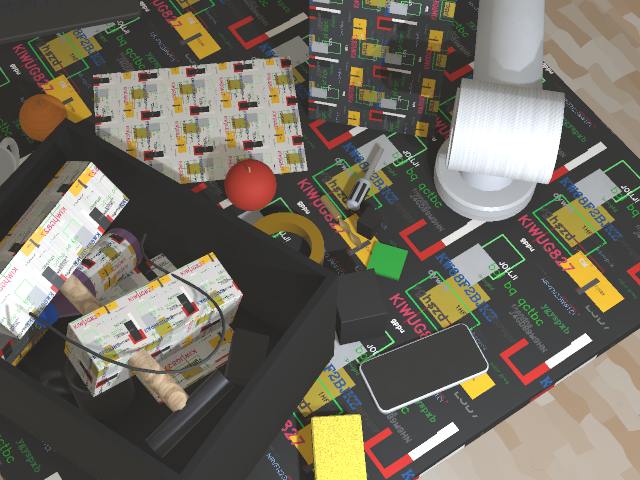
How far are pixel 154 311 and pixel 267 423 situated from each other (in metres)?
0.193

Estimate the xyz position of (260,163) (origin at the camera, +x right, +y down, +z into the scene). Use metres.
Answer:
(-0.082, -0.105, 1.610)

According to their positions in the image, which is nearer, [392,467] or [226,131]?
[392,467]

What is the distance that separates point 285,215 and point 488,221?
0.283m

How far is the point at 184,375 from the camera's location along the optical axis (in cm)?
139.3

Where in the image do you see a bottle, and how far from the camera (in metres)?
(98, 271), 1.437 metres

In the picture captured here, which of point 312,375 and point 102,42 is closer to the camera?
point 312,375

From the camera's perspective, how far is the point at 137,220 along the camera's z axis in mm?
1541

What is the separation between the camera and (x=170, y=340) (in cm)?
136.6

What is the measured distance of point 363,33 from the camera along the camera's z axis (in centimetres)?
153.8

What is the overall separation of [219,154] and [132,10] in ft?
0.973

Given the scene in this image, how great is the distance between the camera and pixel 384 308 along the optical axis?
149.2 centimetres

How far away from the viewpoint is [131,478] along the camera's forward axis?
52.14 inches

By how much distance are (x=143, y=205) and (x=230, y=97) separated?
0.314 metres

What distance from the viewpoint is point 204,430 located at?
1.474 meters

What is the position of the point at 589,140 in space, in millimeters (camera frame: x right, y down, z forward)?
(392, -145, 1710)

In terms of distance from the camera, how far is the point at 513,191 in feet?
5.323

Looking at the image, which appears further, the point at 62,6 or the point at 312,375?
the point at 62,6
